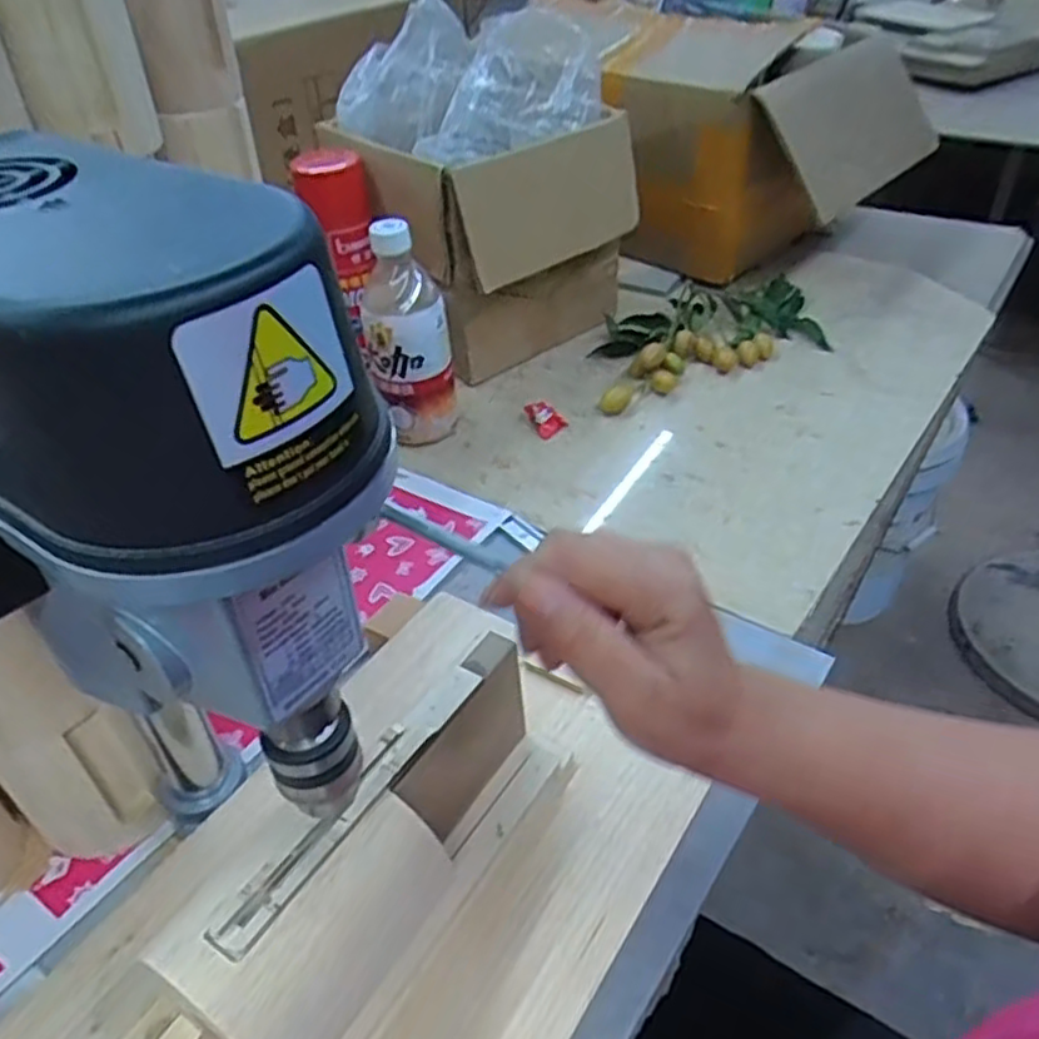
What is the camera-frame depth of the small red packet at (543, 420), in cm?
73.9
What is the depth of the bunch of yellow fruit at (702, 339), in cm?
81.7
